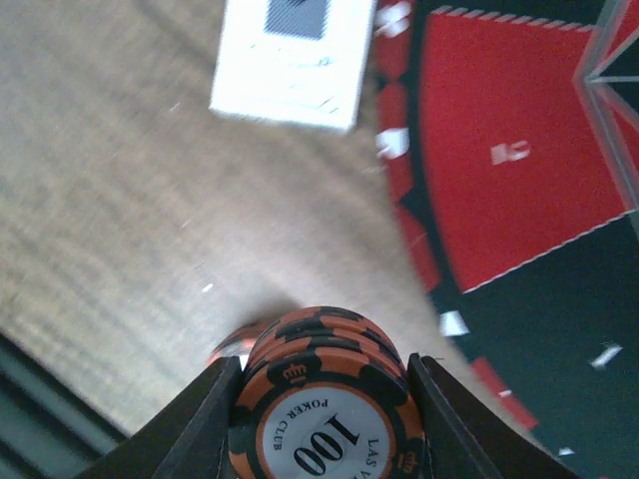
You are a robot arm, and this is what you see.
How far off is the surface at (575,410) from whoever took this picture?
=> 192 mm
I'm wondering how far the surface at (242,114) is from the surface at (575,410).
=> 217 mm
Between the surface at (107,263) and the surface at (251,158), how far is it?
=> 94 mm
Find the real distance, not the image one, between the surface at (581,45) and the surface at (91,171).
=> 251 mm
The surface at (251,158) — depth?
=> 197 mm
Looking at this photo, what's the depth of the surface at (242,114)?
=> 179 mm
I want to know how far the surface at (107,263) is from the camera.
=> 204 mm
